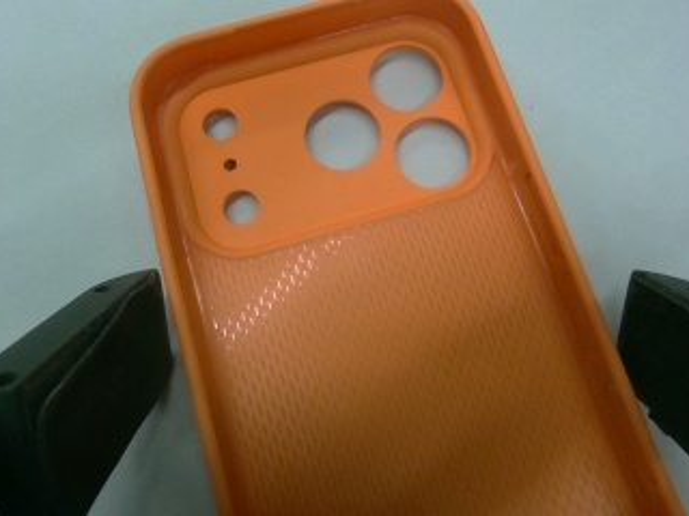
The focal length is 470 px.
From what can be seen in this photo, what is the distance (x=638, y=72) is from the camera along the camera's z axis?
0.109 m

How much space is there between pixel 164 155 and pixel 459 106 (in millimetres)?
66

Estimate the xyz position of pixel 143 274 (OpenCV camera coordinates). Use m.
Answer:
(-0.035, 0.003, 0.080)

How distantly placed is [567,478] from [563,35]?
0.099 meters

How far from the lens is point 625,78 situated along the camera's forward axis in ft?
0.357

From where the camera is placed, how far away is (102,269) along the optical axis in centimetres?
9.7

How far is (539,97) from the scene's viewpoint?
0.107m

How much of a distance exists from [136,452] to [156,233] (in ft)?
0.145

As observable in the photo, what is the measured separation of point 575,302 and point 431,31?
0.068m

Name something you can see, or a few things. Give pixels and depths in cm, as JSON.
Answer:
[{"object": "case", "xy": [405, 323], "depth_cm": 9.3}]

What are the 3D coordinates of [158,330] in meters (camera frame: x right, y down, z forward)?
(-0.033, 0.013, 0.081)

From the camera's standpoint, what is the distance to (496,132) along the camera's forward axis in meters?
0.102

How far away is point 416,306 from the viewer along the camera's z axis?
3.72 inches

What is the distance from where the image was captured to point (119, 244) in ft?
0.324

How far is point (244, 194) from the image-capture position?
0.101 m
